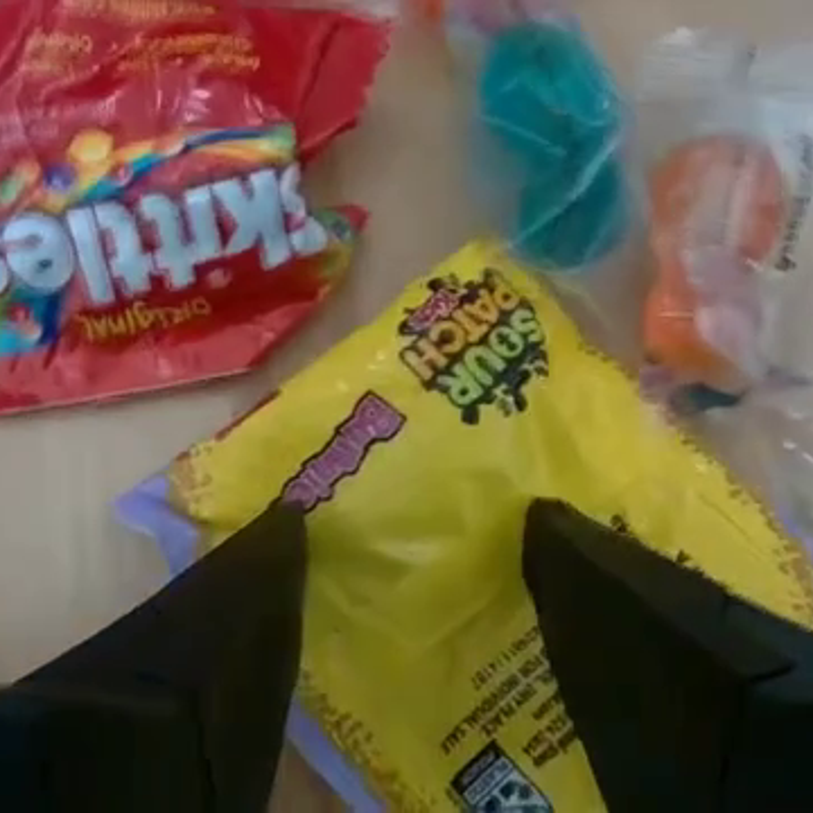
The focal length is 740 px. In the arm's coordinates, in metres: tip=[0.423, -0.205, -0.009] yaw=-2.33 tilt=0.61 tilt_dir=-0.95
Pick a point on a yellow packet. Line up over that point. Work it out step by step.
Yellow packet: pixel (531, 486)
Going straight down, the gripper lands at: (423, 542)
Error right in the image ≈ 0.013 m
Error up in the image ≈ 0.007 m
Image right, in the arm's axes = (cos(yaw), sin(yaw)) = (cos(-2.33), sin(-2.33)) = (-0.688, -0.725)
Image up, in the arm's axes = (-sin(yaw), cos(yaw)) = (0.725, -0.688)
Move = error right × image right + error up × image up = 0.013 × (-0.688, -0.725) + 0.007 × (0.725, -0.688) = (-0.004, -0.014) m
New position = tip + move = (0.423, -0.205) + (-0.004, -0.014) = (0.419, -0.219) m
Length of the move = √((-0.004)² + (-0.014)²) = 0.015 m
Lined up before moving (within 0.02 m)? 0.015 < 0.02, so yes
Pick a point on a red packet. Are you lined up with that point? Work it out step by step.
Red packet: pixel (91, 193)
Going straight down, the gripper lands at: (423, 542)
Error right in the image ≈ -0.048 m
Error up in the image ≈ 0.044 m
Image right, in the arm's axes = (cos(yaw), sin(yaw)) = (cos(-2.33), sin(-2.33)) = (-0.688, -0.725)
Image up, in the arm's axes = (-sin(yaw), cos(yaw)) = (0.725, -0.688)
Move = error right × image right + error up × image up = -0.048 × (-0.688, -0.725) + 0.044 × (0.725, -0.688) = (0.065, 0.005) m
New position = tip + move = (0.423, -0.205) + (0.065, 0.005) = (0.488, -0.200) m
Length of the move = √(0.065² + 0.005²) = 0.065 m
Lined up (within 0.02 m)? 0.065 ≥ 0.02, so no
